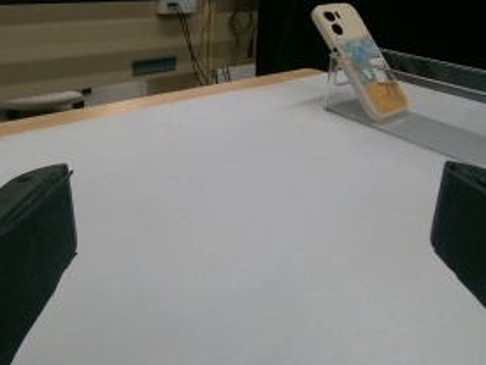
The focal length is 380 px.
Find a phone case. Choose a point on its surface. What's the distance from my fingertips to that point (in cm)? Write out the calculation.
Where the fingertips would meet: at (245, 179), depth ~ 11.4 cm
Phone case: at (337, 20), depth ~ 49.3 cm
Forward = object depth - fingertip depth = 49.3 - 11.4 = 37.9 cm
Right of the fingertips ~ 15.2 cm
Down from the fingertips ~ -18.1 cm
Distance = sqrt(forward**2 + right**2 + down**2) = sqrt(37.9**2 + 15.2**2 + (-18.1)**2) = 44.7 cm
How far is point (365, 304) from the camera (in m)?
0.21
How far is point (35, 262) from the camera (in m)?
0.07
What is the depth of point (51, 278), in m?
0.08
